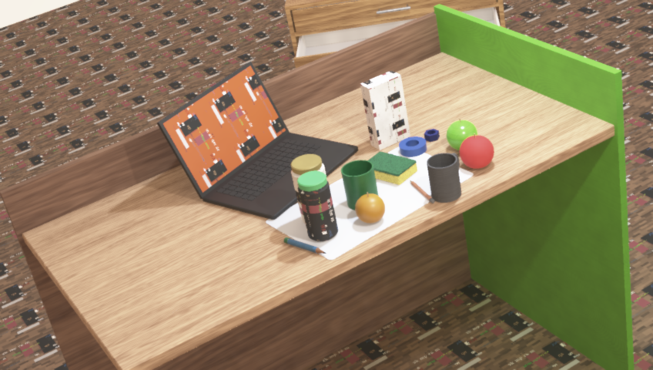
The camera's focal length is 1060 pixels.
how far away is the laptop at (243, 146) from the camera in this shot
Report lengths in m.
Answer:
2.55
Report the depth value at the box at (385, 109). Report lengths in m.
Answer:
2.48
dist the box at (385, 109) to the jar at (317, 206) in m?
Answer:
0.42
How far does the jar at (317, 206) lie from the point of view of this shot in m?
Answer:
2.17
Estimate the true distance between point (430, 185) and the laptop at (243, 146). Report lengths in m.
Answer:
0.52
